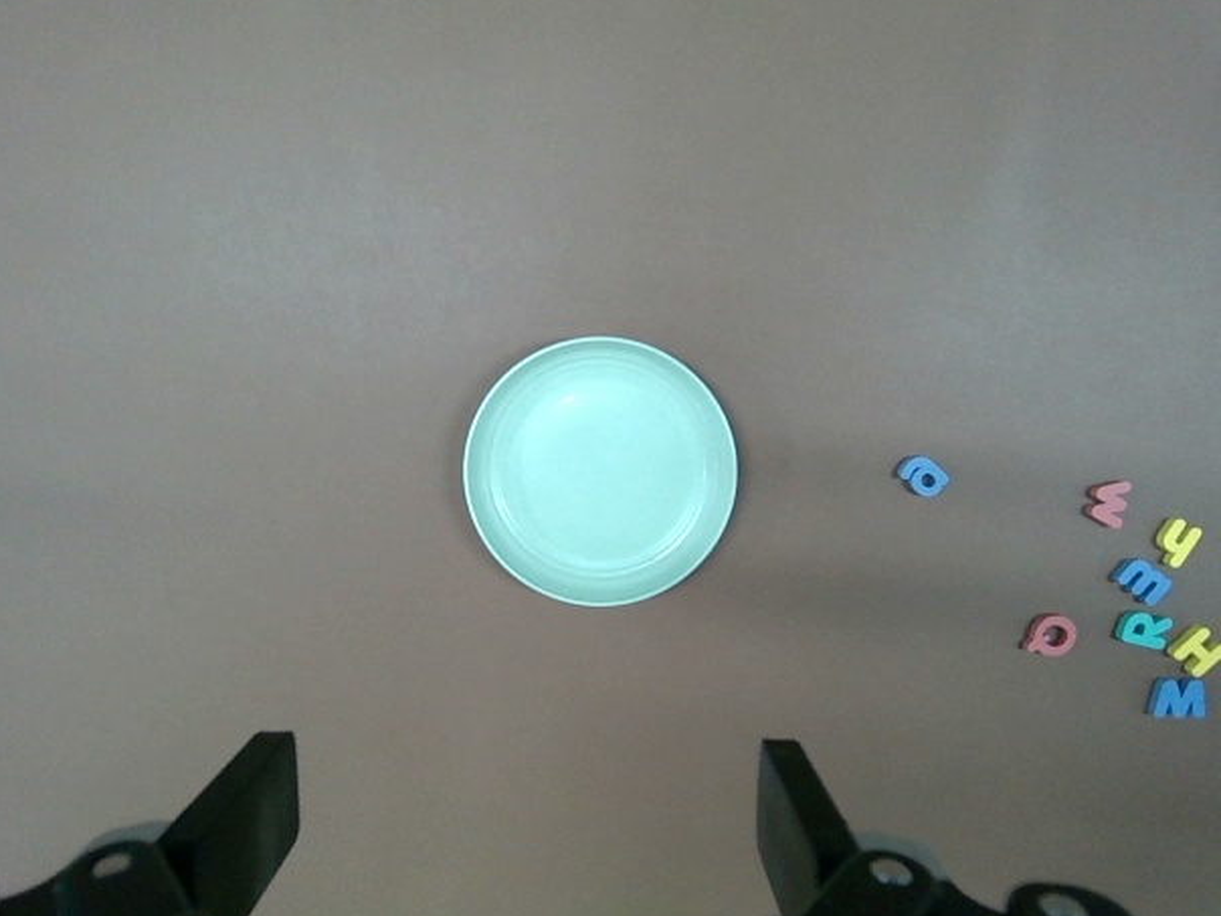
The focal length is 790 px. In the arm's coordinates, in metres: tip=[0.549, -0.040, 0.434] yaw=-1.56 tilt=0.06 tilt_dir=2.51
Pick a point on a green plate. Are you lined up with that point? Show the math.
Green plate: pixel (599, 474)
Spot straight below the gripper: (587, 484)
Gap right in the image ≈ 0.009 m
Gap up in the image ≈ 0.008 m
Image right, in the arm's axes = (cos(yaw), sin(yaw)) = (cos(-1.56), sin(-1.56)) = (0.011, -1.000)
Image up, in the arm's axes = (-sin(yaw), cos(yaw)) = (1.000, 0.011)
Move = gap right × image right + gap up × image up = 0.009 × (0.011, -1.000) + 0.008 × (1.000, 0.011) = (0.008, -0.009) m
Target = tip + move = (0.549, -0.040) + (0.008, -0.009) = (0.557, -0.049) m
Distance to move = √(0.008² + (-0.009)²) = 0.012 m
Lined up (within 0.02 m)? 0.012 < 0.02, so yes
